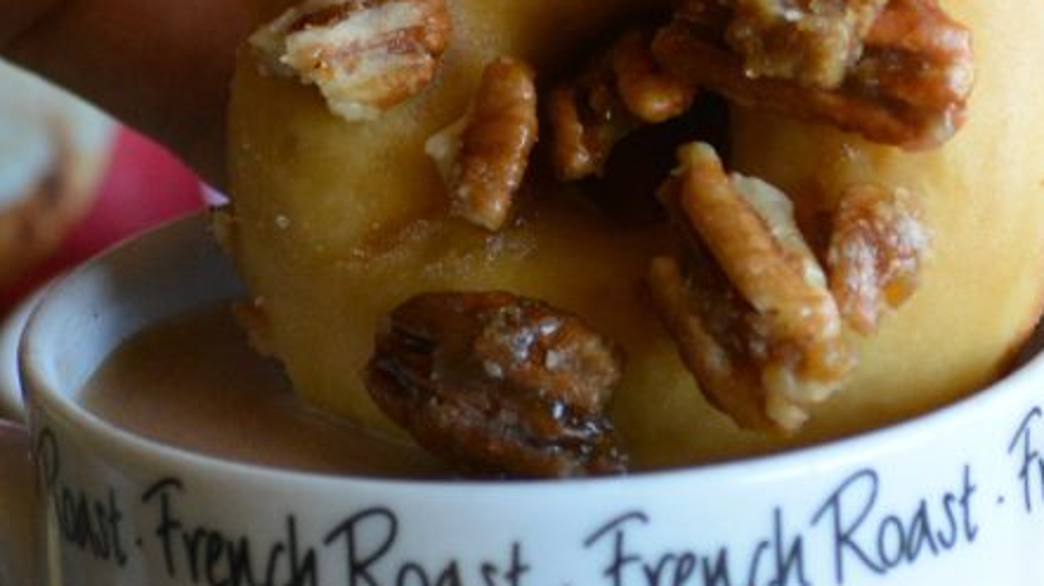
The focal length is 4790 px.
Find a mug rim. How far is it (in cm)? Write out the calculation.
Pixel: (716, 471)
Endpoints: (20, 369), (1042, 383)
Span in pixels = sqrt((1042 - 20)^2 + (383 - 369)^2) = 1022 px
Physical span: about 8.8 cm
Distance = focal length * physical span / span in pixels = 4790 * 8.8 / 1022 = 41.2 cm
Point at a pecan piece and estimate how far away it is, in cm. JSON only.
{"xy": [823, 36], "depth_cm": 38.3}
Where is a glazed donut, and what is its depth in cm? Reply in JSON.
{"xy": [660, 107], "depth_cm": 40.3}
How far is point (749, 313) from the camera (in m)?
0.38
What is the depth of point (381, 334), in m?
0.41
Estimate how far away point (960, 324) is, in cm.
39.8
